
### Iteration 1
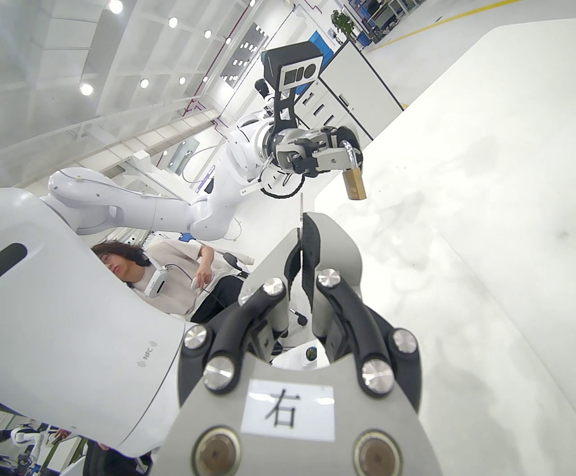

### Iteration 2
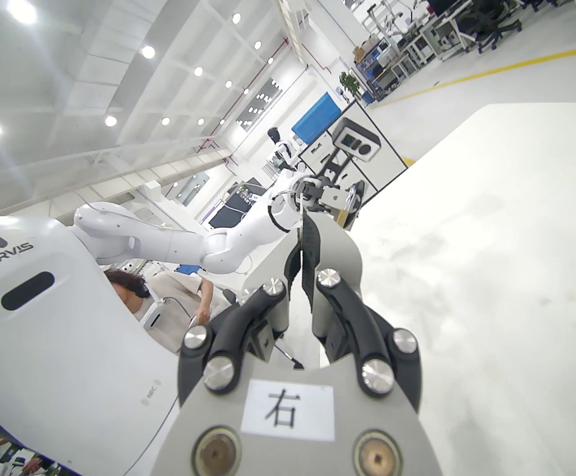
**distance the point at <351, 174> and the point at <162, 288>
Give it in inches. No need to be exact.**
72

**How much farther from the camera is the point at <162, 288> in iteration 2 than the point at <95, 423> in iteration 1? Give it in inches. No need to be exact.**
38

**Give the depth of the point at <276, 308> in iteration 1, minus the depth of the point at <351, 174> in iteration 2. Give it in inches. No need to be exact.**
-80

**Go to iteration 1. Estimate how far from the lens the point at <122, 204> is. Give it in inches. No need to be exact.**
18

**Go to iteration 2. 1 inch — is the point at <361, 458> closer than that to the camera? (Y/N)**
N.

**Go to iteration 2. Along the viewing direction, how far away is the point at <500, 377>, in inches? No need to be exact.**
7

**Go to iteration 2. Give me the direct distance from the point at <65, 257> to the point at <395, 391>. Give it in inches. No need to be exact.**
19

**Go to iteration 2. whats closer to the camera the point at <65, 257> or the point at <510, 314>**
point at <510, 314>

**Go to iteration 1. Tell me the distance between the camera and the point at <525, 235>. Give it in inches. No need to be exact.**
7

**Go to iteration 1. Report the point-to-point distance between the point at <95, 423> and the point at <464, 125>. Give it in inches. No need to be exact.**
29

